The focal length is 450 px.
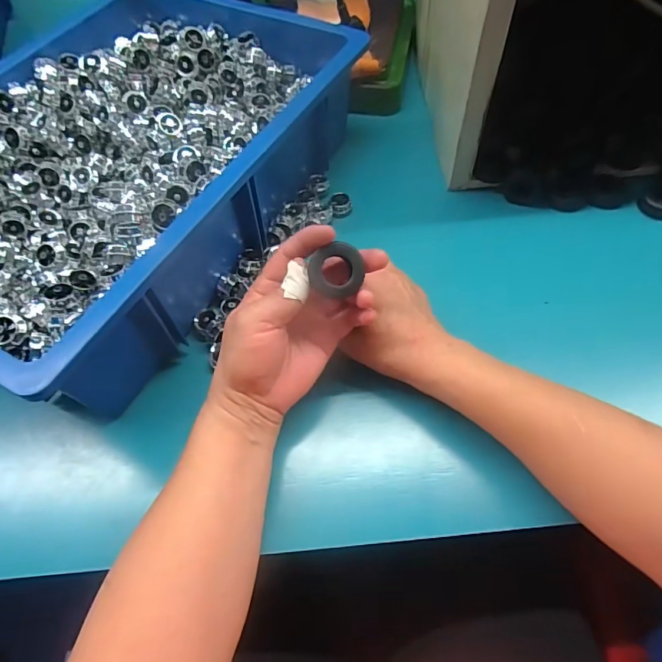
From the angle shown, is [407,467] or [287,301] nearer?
[287,301]

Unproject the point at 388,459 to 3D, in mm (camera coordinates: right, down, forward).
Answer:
(43, 97, 336)

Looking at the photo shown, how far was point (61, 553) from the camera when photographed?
312 millimetres

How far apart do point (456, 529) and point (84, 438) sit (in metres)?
0.297

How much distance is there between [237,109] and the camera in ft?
1.623

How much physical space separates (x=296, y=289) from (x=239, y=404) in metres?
0.085

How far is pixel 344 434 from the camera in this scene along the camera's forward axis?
34.5 cm

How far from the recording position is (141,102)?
1.485ft

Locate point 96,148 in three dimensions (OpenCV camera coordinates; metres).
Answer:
(-0.241, -0.187, 0.460)

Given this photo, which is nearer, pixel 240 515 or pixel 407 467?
pixel 240 515

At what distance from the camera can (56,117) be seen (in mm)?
445

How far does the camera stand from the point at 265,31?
0.527 m

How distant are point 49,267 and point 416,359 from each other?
0.316 metres

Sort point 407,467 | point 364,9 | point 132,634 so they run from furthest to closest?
point 364,9 > point 407,467 > point 132,634

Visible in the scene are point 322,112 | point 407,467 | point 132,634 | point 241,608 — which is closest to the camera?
point 132,634

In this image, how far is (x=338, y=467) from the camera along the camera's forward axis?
1.097ft

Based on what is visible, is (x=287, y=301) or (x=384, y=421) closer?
(x=287, y=301)

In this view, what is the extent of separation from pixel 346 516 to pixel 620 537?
16.8cm

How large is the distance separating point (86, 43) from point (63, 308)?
0.361 metres

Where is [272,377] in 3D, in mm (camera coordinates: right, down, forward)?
(-39, 32, 302)

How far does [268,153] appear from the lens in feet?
1.234

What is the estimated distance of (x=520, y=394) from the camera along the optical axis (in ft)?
0.953

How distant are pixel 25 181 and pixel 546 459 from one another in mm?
499
